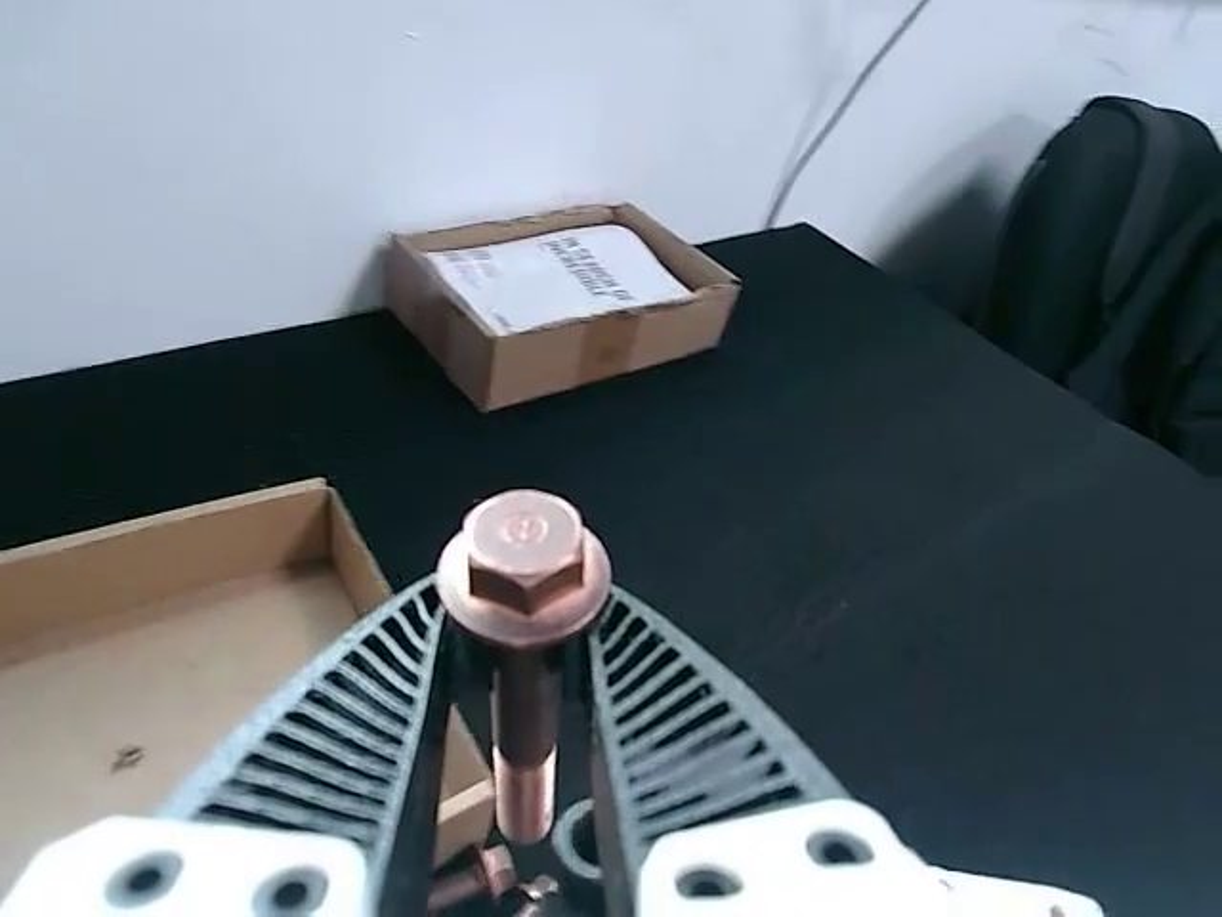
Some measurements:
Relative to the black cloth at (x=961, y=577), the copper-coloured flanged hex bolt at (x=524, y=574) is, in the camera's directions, 20.1 centimetres left, 5.5 centimetres up and 35.4 centimetres back.
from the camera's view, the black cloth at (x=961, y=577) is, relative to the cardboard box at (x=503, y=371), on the right.
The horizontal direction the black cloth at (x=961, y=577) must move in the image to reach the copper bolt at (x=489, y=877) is left.
